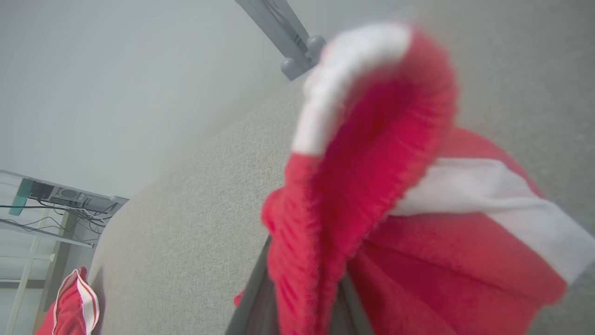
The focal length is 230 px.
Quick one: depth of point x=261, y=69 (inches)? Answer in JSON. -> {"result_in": 21.6}
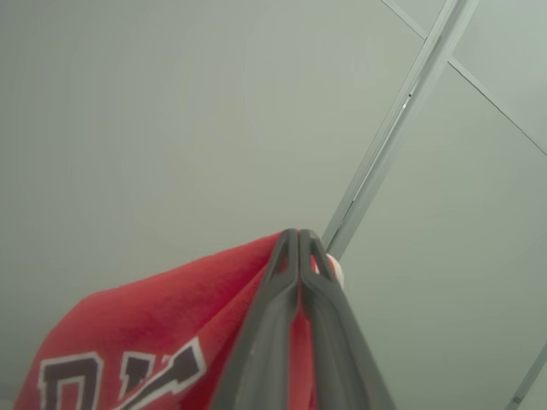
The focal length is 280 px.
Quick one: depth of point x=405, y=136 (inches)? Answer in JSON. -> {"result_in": 25.7}
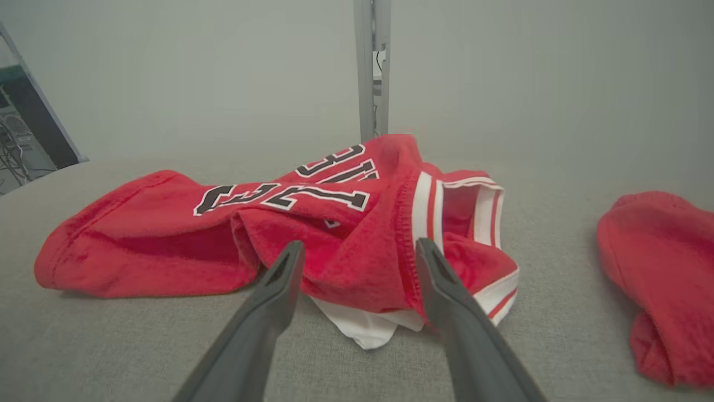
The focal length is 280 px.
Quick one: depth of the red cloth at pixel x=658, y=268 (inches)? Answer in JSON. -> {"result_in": 7.1}
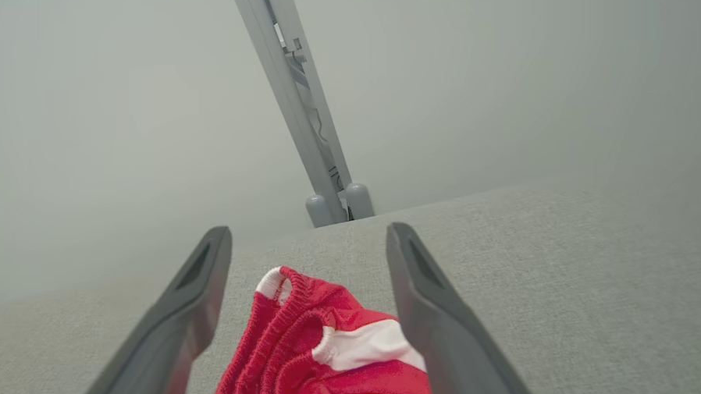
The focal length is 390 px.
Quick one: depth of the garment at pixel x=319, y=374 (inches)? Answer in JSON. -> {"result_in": 8.6}
